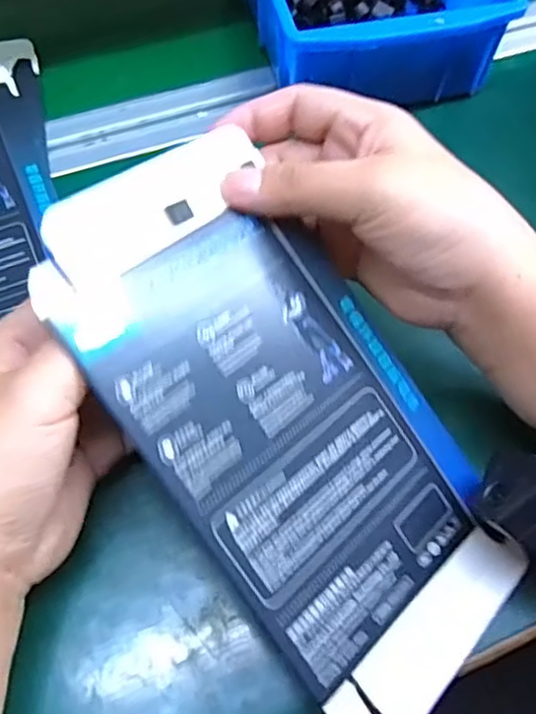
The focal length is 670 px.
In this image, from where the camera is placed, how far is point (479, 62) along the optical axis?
372mm

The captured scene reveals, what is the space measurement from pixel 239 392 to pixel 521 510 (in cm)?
10.8

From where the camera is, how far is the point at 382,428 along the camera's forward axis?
266 millimetres

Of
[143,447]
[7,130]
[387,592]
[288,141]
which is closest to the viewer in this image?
[143,447]

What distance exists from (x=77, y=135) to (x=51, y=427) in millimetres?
231

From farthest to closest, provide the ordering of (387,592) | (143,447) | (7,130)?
(7,130), (387,592), (143,447)

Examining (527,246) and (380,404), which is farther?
(380,404)

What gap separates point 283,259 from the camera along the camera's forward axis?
265 mm

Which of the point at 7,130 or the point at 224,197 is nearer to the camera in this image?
the point at 224,197

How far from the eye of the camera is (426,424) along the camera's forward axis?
276 millimetres

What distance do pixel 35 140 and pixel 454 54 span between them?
0.240m

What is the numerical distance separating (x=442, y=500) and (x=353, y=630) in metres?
0.064

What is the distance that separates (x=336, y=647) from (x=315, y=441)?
0.072 m

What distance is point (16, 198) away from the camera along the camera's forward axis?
349 mm

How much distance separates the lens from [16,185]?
1.158 ft

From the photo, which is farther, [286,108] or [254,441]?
[286,108]

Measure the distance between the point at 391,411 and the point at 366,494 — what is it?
36mm

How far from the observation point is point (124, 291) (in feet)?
0.767

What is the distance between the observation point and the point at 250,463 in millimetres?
239

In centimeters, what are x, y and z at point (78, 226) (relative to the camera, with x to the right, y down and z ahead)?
(-6.5, -4.5, 23.0)

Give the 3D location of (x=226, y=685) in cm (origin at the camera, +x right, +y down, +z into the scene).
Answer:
(-1.6, 12.5, 26.0)

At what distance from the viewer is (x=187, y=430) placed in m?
0.232

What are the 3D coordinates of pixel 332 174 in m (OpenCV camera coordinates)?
(0.024, -0.068, 0.243)
